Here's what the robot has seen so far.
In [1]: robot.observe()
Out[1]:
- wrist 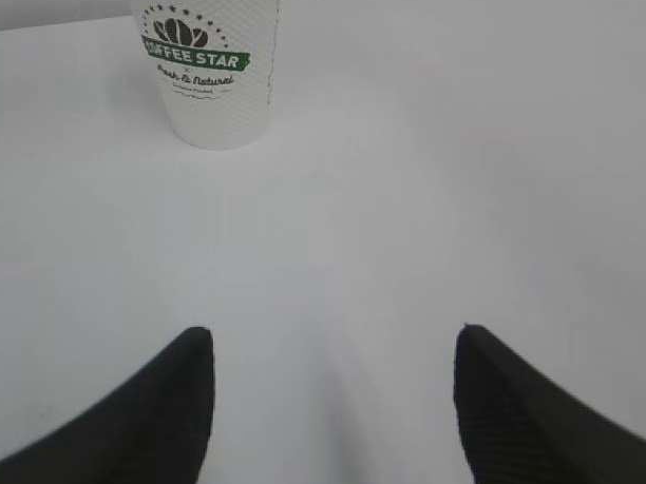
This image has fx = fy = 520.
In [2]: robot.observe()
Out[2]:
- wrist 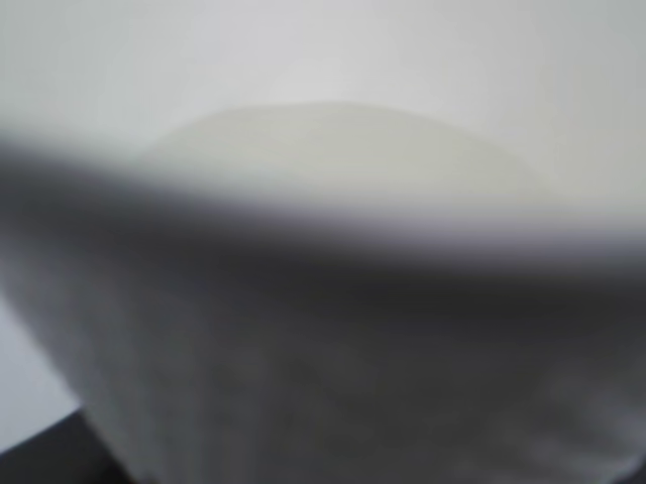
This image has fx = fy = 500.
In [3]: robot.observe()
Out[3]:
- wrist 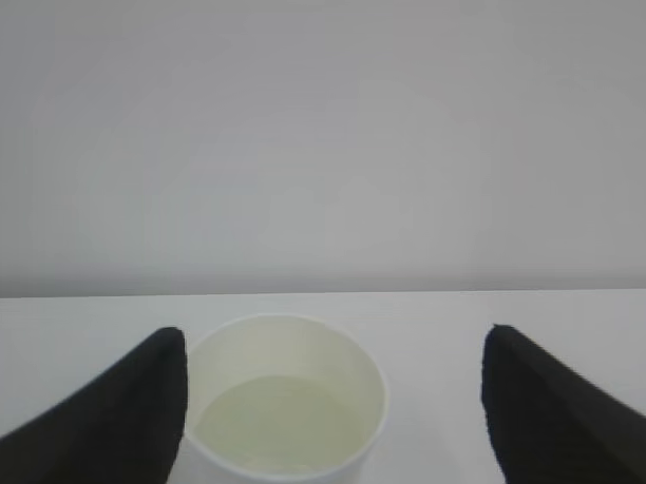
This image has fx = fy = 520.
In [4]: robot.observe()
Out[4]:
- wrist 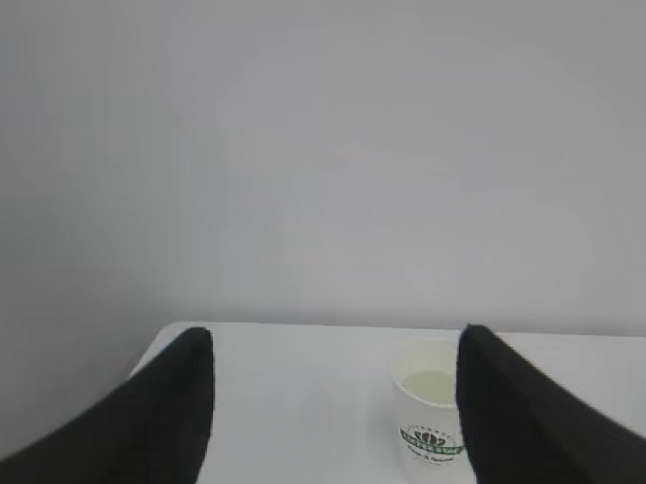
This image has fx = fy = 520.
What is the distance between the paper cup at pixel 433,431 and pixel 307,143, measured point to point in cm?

roughly 33.7 centimeters

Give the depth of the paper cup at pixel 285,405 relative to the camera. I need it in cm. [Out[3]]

About 24.1 centimeters from the camera.

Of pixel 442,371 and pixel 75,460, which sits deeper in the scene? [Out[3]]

My answer is pixel 442,371.

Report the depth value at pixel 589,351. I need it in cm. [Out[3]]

It's roughly 42.3 centimeters from the lens.

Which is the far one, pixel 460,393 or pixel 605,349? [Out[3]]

Pixel 605,349.

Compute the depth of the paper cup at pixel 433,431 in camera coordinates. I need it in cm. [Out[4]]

Estimated at 42.5 centimeters.

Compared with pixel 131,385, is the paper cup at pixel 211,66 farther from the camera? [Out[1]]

yep

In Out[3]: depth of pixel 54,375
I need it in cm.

I'd say 35.2 centimeters.

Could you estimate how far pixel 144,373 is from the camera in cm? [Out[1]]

Somewhere near 9.4 centimeters.

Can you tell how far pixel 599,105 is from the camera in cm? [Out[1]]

Its depth is about 34.0 centimeters.

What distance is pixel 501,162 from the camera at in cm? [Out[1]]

Its depth is about 29.7 centimeters.

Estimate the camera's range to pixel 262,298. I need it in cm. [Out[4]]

Around 71.6 centimeters.

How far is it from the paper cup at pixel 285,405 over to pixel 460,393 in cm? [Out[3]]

I get 17.4 centimeters.

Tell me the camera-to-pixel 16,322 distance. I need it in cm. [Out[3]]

39.5 centimeters or so.

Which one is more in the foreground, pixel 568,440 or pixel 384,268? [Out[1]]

Pixel 568,440 sits closer.

